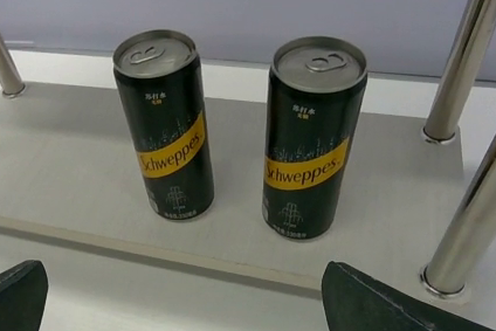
Input: how far ahead along the gripper direction is the can at (x=317, y=73)
Answer in inches.
Output: 6 in
Input: Is the pale board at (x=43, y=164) left or right of the gripper, and by how much? Answer in inches.
Output: left by 5 in
Input: Compute the distance along the gripper's forward axis from the finger tips to the pale board. Answer in inches.
Output: 10 in
